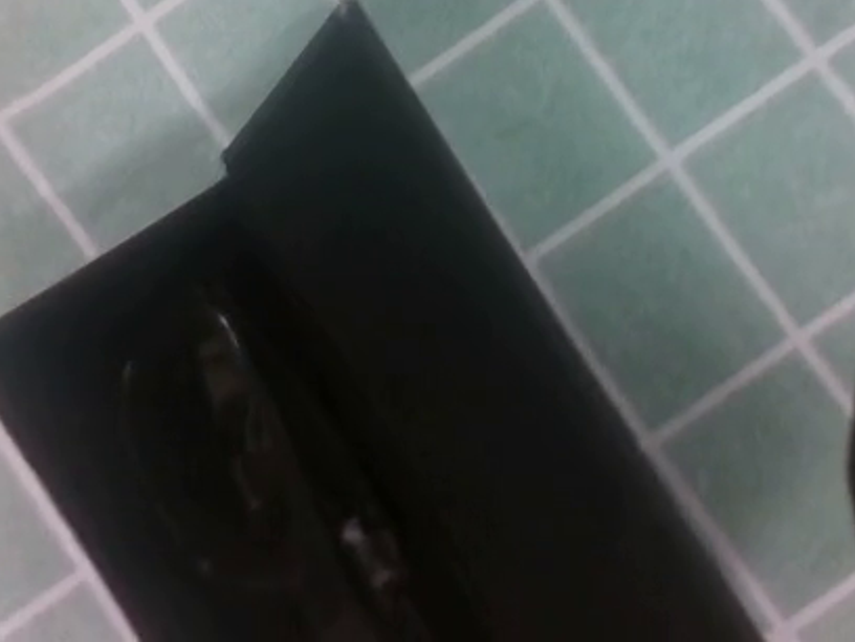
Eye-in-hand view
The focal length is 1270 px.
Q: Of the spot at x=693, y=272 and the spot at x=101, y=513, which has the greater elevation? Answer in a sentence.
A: Of the spot at x=693, y=272 and the spot at x=101, y=513, the spot at x=101, y=513 is higher.
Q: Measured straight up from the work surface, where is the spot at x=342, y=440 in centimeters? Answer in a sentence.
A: Relative to the work surface, the height of the spot at x=342, y=440 is 3.4 centimetres.
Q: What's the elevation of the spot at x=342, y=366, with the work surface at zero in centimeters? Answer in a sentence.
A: The spot at x=342, y=366 is 3.4 centimetres above the work surface.
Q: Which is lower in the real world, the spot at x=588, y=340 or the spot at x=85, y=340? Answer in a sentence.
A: Of the spot at x=588, y=340 and the spot at x=85, y=340, the spot at x=588, y=340 is lower.
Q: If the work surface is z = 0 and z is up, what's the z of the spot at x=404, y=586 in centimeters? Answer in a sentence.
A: Relative to the work surface, the height of the spot at x=404, y=586 is 3.3 centimetres.
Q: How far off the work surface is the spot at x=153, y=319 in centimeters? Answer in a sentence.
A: The spot at x=153, y=319 is 3.5 centimetres above the work surface.
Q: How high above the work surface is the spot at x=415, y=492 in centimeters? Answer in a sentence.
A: Measured up from the work surface, the spot at x=415, y=492 is at 3.4 centimetres.
